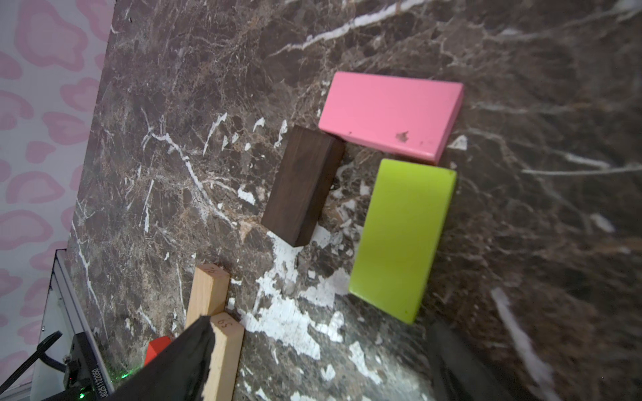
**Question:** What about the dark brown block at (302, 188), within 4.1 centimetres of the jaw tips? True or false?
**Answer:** false

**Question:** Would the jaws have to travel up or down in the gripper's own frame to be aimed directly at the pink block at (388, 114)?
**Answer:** For pointing at the pink block at (388, 114), the required vertical shift in the end effector's frame is up.

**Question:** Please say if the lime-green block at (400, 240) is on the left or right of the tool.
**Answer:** Right, as far as I can tell.

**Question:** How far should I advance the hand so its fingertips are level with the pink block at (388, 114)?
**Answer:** It's 4 centimetres.

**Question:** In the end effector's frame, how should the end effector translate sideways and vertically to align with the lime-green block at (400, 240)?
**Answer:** The sideways and vertical offset from the gripper's axis to the lime-green block at (400, 240) is 3 centimetres to the right and 3 centimetres up.

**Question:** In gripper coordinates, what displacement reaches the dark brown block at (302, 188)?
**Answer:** Move 1 centimetre to the left, 4 centimetres up and 5 centimetres forward.

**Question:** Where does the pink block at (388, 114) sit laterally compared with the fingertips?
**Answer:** About 3 centimetres to the right, I think.

